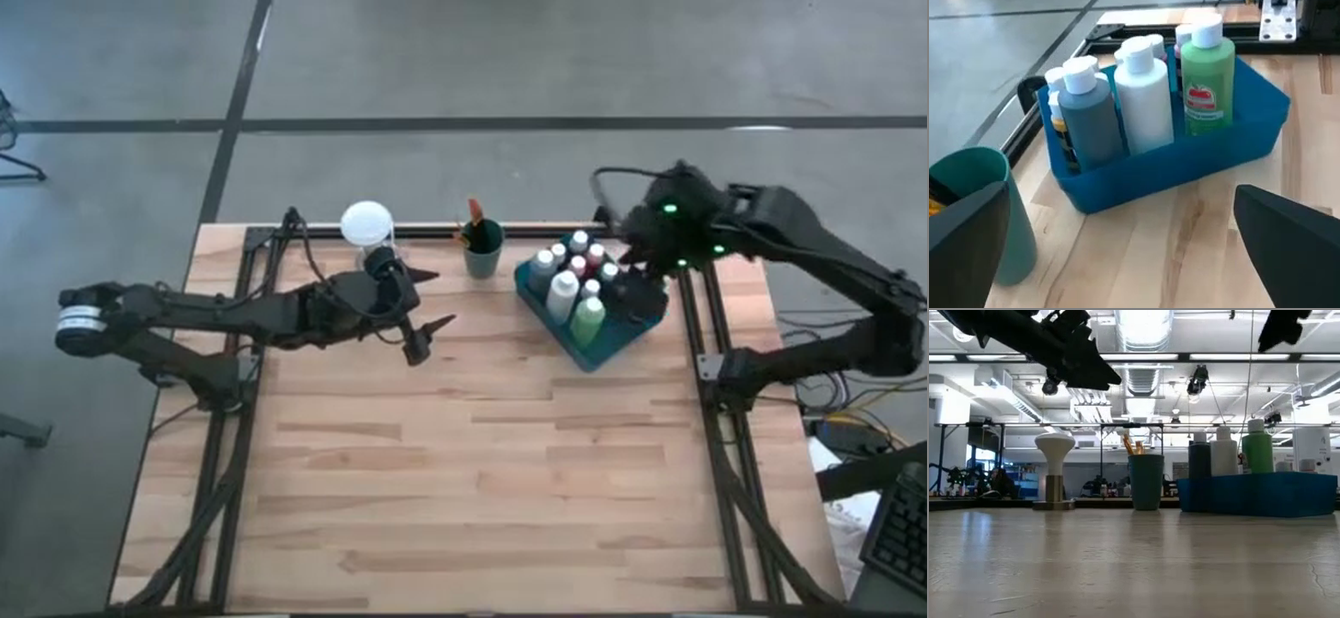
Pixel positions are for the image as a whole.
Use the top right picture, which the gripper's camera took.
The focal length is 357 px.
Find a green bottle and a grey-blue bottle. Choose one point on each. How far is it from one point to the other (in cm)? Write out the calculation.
Green bottle: at (1207, 79), depth ≈ 32.9 cm
Grey-blue bottle: at (1086, 116), depth ≈ 30.9 cm
Offset across the image ≈ 11.8 cm
Depth offset = 32.9 - 30.9 = 2.0 cm
Straight-line distance = √(offset across the image² + depth offset²) = √(11.8² + 2.0²) = 12.0 cm
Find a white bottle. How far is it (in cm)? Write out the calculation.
Position in the image: (1143, 100)
Opposite edges: (1119, 98), (1169, 89)
Apparent size = √((1169 - 1119)² + (98 - 89)²) = 51 px
True size ≈ 4.7 cm
Distance from the camera = focal length · true size / apparent size = 357 · 4.7 / 51 = 32.9 cm
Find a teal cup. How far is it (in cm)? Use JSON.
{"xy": [1020, 247], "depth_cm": 31.9}
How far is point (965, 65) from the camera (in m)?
2.710
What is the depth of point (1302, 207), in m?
0.087
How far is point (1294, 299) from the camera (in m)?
0.081
